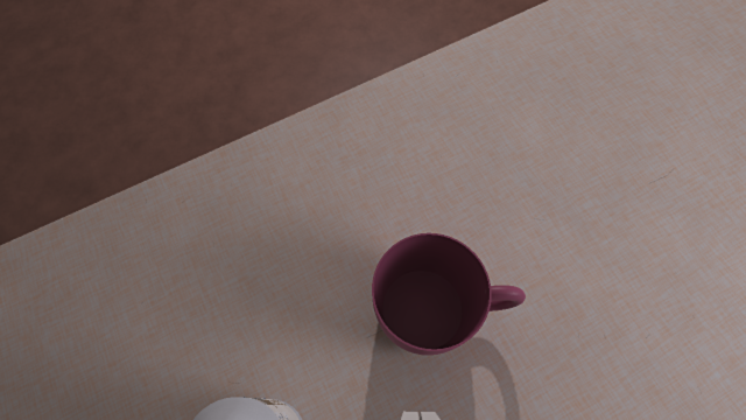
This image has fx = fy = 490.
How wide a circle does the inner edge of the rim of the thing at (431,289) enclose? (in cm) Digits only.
7.5
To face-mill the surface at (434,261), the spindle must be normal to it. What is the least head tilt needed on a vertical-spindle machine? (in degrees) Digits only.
81
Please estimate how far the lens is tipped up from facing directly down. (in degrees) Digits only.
22
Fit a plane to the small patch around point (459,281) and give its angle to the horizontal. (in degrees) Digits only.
80
